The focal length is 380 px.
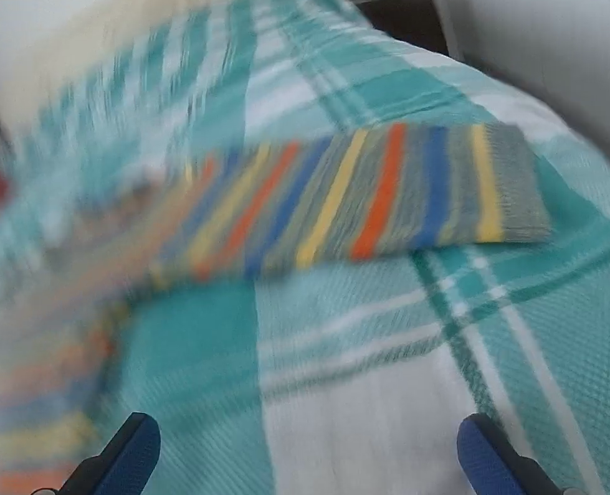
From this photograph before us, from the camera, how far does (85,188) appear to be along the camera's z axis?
48.7 cm

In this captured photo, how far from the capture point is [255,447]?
5.35 inches

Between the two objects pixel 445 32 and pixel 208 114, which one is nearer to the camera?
pixel 208 114

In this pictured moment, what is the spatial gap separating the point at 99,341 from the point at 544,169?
0.287 meters

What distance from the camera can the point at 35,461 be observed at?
0.164 metres

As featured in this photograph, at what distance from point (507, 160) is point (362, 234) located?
9.8 centimetres

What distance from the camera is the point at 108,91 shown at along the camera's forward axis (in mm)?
1262

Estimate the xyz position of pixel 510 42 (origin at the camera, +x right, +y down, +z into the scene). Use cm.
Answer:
(76.8, -81.7, 115.3)

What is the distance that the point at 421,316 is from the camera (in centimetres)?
15.0

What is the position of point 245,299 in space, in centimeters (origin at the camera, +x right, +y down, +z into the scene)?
(-3.1, 2.6, 19.3)

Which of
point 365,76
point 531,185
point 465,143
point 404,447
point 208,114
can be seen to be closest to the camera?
point 404,447

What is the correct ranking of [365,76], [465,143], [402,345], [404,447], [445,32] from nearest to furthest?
1. [404,447]
2. [402,345]
3. [465,143]
4. [365,76]
5. [445,32]

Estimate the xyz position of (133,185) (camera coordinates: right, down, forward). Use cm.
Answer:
(-18.5, -7.3, 38.3)

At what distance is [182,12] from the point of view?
4.348 feet

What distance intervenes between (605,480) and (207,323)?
0.629ft

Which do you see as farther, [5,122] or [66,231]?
[5,122]

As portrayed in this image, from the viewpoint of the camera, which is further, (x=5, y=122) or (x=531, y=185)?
(x=5, y=122)

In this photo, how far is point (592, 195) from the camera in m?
0.157

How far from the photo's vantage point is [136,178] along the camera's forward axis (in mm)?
406

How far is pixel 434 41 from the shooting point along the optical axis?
133.0 centimetres

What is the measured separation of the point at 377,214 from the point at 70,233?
13.52 inches

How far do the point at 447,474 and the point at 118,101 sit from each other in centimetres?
145.7

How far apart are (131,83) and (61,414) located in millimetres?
1346
